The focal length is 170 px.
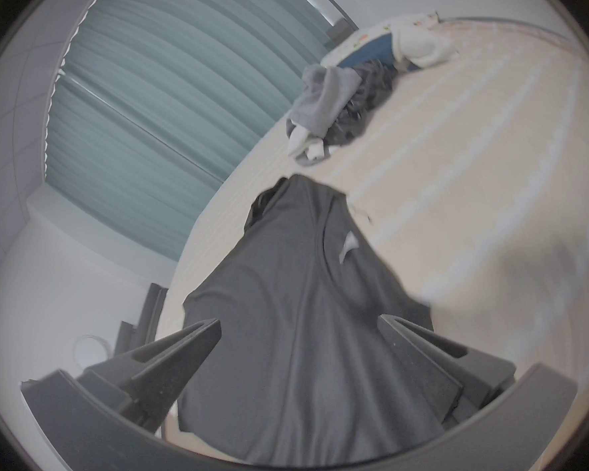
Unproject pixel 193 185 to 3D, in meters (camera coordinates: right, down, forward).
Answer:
(-1.049, -0.519, 1.587)

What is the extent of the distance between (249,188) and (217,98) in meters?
1.15

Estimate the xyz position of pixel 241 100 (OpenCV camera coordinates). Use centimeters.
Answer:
(-43.5, -109.4, 114.2)

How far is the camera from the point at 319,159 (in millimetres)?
322

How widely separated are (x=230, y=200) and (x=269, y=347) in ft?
2.29

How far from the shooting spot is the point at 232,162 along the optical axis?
1.50 meters

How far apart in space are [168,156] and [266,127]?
994 mm

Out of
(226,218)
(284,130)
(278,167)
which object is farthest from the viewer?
(284,130)

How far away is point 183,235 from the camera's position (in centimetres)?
202.8

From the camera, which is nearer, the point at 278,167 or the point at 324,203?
the point at 324,203

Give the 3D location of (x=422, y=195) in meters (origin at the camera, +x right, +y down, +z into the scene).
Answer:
(0.132, -0.041, 0.151)

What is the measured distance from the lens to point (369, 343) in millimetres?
122

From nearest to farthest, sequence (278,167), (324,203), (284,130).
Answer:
(324,203) → (278,167) → (284,130)

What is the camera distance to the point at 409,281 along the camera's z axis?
0.13 m

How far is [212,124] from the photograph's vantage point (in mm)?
1230

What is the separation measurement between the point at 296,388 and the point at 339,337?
75 millimetres

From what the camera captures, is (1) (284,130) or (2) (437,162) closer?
(2) (437,162)

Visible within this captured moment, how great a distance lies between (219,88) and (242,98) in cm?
21.3

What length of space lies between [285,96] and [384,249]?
5.065ft

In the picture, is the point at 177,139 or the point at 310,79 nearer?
the point at 310,79

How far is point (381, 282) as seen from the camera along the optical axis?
14.2cm

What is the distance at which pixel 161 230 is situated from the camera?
190.4cm

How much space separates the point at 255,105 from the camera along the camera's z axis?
1.19 m
